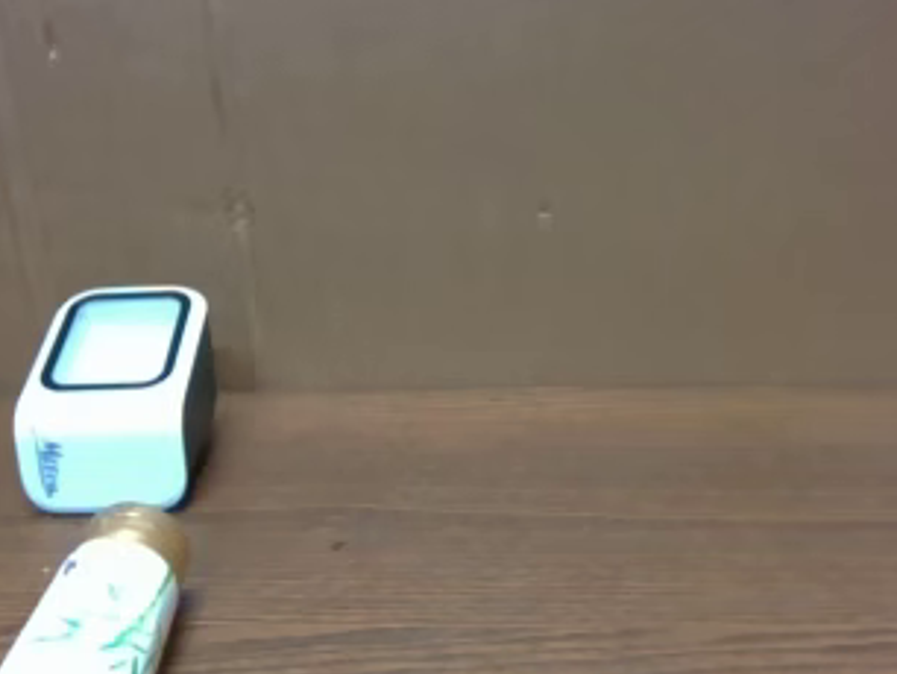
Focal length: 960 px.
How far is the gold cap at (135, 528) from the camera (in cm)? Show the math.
Actual size ≈ 4.4 cm
Endpoints: (101, 513), (189, 554)
Apparent size = √((189 - 101)² + (554 - 513)²) = 97 px
Depth = focal length · actual size / apparent size = 960 · 4.4 / 97 = 43.5 cm
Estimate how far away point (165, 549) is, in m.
0.41
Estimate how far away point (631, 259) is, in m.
0.60
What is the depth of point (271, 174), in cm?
59.7
